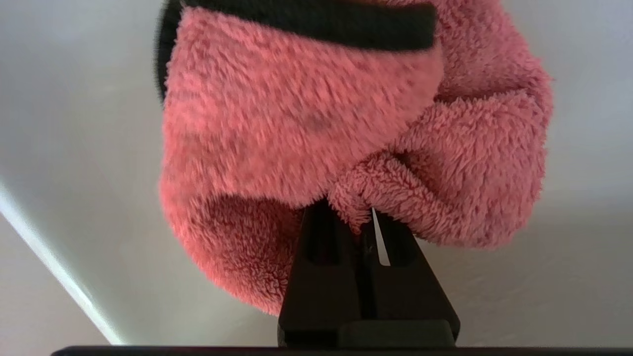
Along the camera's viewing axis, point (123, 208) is 5in out.
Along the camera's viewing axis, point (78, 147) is 4in out.
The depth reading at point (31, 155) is 4in.
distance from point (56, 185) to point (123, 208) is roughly 1in
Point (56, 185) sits 4in from the camera.
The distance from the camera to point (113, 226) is 5in.
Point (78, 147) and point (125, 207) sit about 1in from each other.
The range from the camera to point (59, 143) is 4in.
